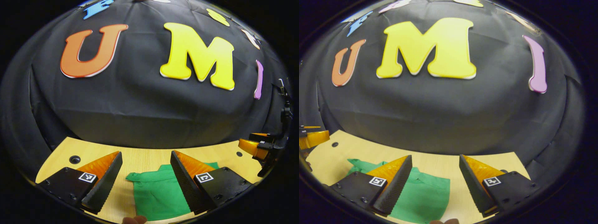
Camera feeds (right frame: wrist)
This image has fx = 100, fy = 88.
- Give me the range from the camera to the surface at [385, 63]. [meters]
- About 0.261 m
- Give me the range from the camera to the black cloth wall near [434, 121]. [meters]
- About 0.339 m
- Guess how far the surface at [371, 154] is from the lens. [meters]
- About 0.311 m
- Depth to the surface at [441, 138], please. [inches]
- About 14.7 in
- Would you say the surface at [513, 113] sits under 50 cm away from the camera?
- Yes
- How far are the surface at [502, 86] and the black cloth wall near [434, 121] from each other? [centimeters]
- About 27.2 cm
